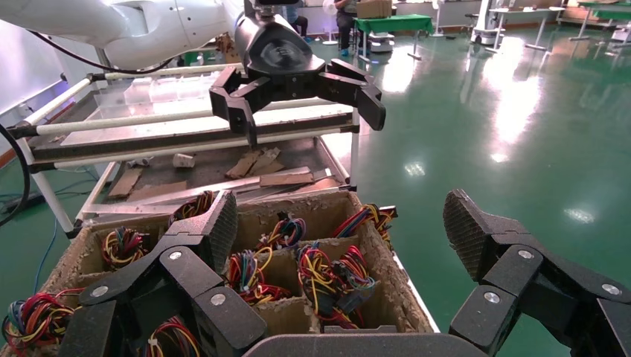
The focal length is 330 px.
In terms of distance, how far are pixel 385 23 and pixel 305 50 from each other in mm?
5159

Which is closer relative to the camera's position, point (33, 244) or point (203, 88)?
point (203, 88)

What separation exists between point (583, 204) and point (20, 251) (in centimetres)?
336.2

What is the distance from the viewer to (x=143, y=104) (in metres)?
1.337

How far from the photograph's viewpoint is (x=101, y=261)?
1.444ft

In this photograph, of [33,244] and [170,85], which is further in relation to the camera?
[33,244]

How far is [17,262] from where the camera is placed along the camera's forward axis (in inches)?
69.06

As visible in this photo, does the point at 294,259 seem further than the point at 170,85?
No

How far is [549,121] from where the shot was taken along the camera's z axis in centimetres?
305.6

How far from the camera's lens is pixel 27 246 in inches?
73.02

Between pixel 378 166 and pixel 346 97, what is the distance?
7.352ft

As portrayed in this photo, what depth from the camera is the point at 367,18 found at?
16.231 ft

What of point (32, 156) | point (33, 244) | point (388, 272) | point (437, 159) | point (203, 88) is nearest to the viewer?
point (388, 272)

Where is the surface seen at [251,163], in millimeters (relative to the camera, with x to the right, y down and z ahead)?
(-324, -92, 1573)

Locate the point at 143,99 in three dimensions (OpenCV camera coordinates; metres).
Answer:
(-0.732, -0.347, 1.350)

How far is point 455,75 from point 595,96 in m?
1.540

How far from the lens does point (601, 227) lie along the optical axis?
1844 mm

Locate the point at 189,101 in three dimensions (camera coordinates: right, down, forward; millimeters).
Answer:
(-527, -331, 1325)

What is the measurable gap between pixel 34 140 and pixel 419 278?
163.4 centimetres

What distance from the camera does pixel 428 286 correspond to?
5.109ft

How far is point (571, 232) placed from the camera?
71.58 inches

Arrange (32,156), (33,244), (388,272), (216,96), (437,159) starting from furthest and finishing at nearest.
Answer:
(437,159) → (33,244) → (32,156) → (388,272) → (216,96)

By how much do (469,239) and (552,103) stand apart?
4.227 metres
